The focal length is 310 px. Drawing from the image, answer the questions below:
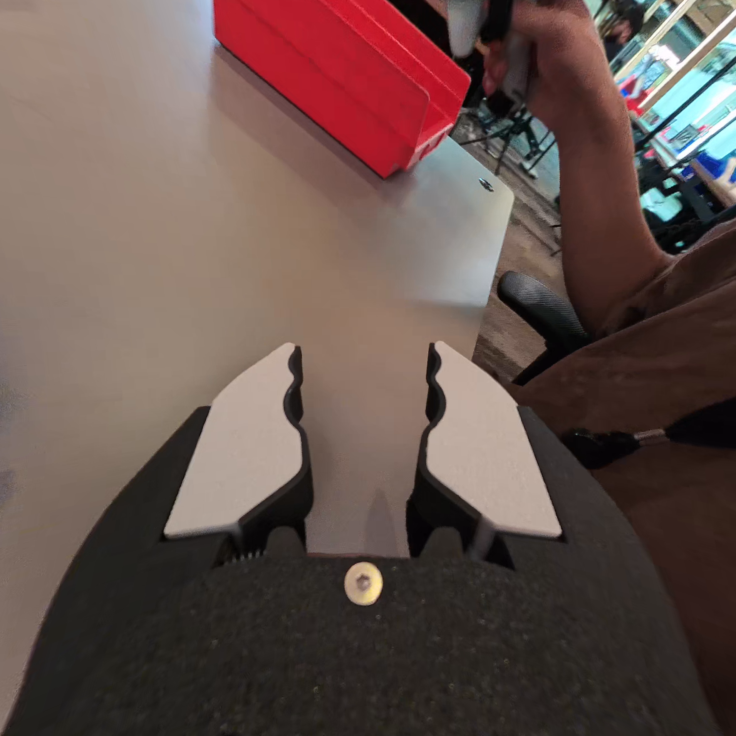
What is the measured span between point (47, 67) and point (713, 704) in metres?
0.603

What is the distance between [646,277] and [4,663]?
1.832ft

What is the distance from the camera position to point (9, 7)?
256 millimetres

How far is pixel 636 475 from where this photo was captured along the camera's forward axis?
0.228 metres

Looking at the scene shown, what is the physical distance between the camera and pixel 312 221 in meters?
0.308

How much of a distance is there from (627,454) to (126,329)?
0.362m

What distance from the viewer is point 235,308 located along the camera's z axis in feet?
0.738

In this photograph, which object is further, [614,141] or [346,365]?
[614,141]

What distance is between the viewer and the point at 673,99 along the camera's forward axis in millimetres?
4283

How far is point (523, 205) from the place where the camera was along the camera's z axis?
274.6 cm

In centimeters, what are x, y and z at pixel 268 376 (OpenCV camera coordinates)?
(-3.3, 0.2, 10.3)

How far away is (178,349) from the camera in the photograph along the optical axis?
7.64 inches

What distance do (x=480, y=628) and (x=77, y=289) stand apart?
0.249 meters

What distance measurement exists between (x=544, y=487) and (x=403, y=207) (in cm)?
40.8

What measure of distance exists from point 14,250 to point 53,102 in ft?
0.487

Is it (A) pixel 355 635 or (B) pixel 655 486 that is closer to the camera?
(A) pixel 355 635

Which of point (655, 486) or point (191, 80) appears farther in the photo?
point (191, 80)

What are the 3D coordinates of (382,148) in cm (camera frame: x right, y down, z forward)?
(1.6, -27.0, 37.9)

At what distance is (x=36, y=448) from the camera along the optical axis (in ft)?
0.475

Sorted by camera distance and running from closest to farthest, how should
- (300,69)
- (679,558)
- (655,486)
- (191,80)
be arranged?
(679,558) → (655,486) → (191,80) → (300,69)

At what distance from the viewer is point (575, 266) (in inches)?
15.58

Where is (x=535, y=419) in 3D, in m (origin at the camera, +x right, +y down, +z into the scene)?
(0.046, 0.014, 0.086)

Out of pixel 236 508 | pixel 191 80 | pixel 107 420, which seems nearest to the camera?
pixel 236 508
